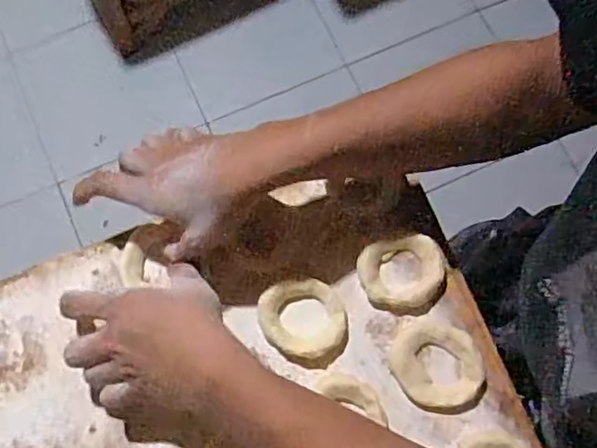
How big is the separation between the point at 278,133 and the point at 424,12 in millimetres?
1426

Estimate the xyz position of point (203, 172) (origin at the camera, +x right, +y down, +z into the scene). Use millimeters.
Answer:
(-66, -36, 415)

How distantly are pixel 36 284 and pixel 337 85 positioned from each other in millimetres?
1365

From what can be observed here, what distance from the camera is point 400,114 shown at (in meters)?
0.425

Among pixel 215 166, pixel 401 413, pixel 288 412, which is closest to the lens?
pixel 288 412

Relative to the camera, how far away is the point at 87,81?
1579 mm

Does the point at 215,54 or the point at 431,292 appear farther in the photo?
the point at 215,54

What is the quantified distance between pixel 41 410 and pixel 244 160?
0.817 ft

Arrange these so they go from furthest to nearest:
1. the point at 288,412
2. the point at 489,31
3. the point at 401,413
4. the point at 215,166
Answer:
the point at 489,31 → the point at 401,413 → the point at 215,166 → the point at 288,412

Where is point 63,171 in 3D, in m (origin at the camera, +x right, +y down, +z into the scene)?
(-0.661, -0.148, 1.690)

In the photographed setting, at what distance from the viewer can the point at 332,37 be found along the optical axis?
5.748ft

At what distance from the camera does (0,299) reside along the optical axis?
481mm

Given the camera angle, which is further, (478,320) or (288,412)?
(478,320)

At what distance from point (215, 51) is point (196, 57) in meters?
0.055

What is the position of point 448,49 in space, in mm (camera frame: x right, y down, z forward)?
(446, -520, 1793)

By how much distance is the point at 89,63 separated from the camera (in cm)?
156.8

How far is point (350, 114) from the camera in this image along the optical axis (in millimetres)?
425

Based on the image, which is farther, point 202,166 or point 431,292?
point 431,292

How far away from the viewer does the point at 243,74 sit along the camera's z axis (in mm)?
1707

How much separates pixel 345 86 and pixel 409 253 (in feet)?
4.332

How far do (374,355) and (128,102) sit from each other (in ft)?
4.427

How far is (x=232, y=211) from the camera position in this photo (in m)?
0.418

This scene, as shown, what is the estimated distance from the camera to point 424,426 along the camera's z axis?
456mm
